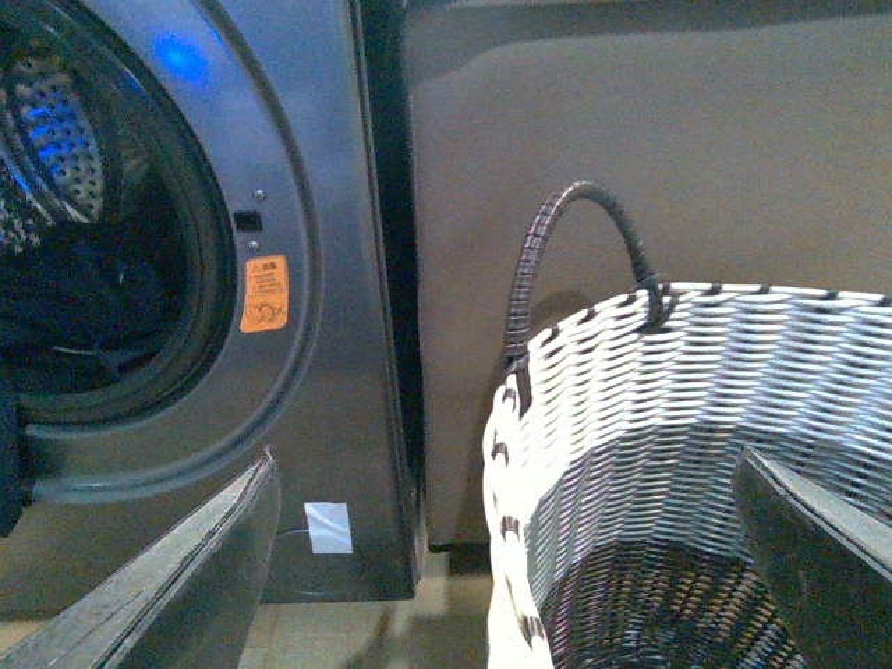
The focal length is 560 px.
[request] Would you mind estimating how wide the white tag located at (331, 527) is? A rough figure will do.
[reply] about 4 centimetres
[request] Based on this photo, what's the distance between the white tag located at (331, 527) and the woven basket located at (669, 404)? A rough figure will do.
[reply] about 32 centimetres
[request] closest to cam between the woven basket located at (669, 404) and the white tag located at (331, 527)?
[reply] the woven basket
